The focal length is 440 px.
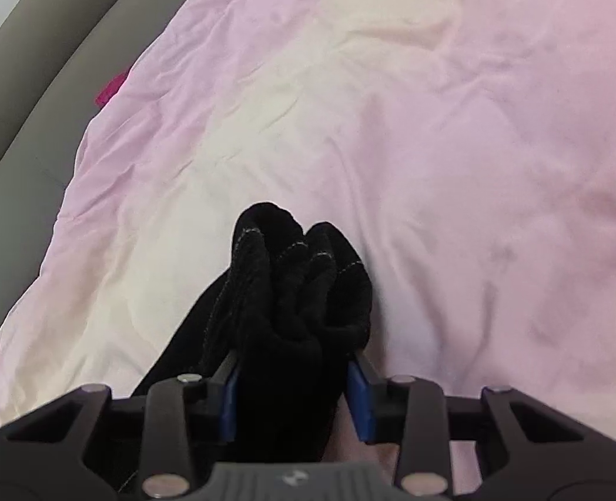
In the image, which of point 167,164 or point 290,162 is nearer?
point 290,162

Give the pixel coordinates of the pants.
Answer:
(295, 293)

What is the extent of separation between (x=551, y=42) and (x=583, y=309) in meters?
0.17

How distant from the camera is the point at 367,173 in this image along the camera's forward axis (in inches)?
11.77

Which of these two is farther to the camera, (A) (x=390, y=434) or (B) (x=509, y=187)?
(B) (x=509, y=187)

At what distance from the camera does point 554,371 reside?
0.17 m

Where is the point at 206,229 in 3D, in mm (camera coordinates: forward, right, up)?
(406, -95, 20)

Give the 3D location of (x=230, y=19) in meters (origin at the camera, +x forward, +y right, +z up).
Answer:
(0.574, -0.111, 0.337)

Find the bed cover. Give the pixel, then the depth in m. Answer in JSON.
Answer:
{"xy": [478, 123], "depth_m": 0.256}

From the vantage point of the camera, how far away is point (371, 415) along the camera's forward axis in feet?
0.31

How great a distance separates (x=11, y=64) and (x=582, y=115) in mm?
1128

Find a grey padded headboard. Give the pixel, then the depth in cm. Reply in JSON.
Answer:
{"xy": [26, 110], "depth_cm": 87.6}

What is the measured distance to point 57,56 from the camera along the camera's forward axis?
84.0cm

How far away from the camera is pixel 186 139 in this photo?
52.8 centimetres

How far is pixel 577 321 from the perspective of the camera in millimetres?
169

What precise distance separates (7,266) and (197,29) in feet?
2.69

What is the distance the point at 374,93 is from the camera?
332mm

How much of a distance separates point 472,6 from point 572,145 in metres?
0.17

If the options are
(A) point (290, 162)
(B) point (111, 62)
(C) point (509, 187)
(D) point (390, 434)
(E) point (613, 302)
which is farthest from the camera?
(B) point (111, 62)

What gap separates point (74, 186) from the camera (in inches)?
22.53
